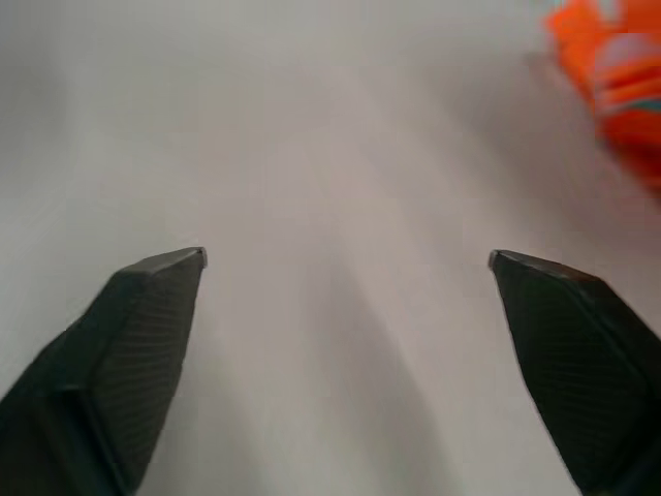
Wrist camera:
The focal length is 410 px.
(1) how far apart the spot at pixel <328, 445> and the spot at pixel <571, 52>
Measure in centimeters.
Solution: 24.7
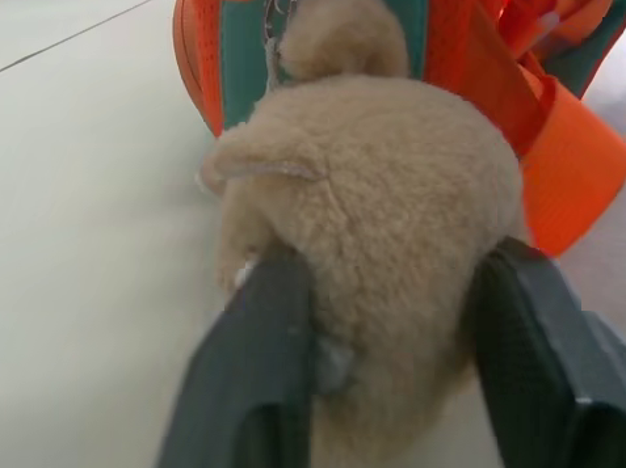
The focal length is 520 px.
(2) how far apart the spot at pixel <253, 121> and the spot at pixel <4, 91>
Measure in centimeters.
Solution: 21.4
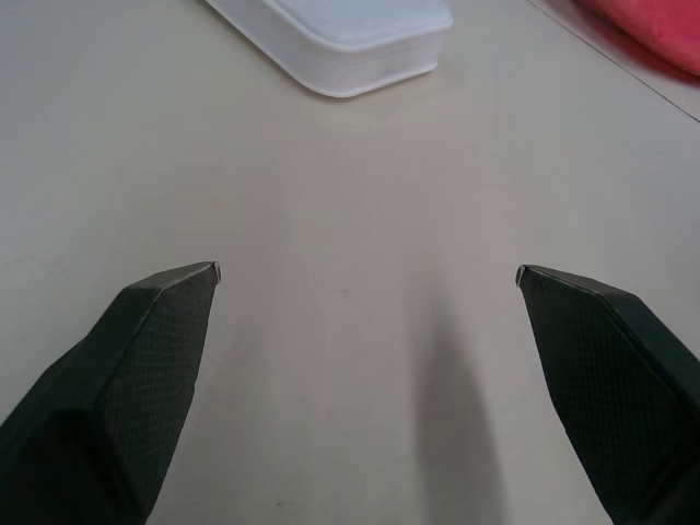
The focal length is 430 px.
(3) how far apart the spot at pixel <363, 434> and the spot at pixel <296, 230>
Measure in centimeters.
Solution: 6.5
